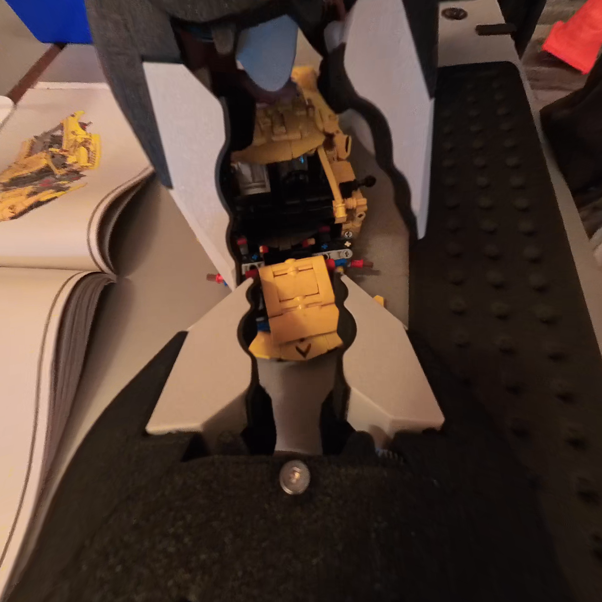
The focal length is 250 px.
- What's the depth of point (461,273) in this frame?
[a] 0.121 metres
[b] 0.171 metres
[c] 0.086 metres
- [b]
- Depth to point (525,369), please.
[a] 0.236 metres
[b] 0.391 metres
[c] 0.142 metres
- [c]
- Point (413,132) or point (117,204), farther from camera?
[a] point (117,204)
[b] point (413,132)
- [a]
- please estimate depth for point (38,239)
[a] 0.180 metres
[b] 0.083 metres
- [a]
- In this picture, how far from the camera is point (147,289)?
[a] 0.196 metres
[b] 0.097 metres
[c] 0.396 metres
[d] 0.048 metres
- [a]
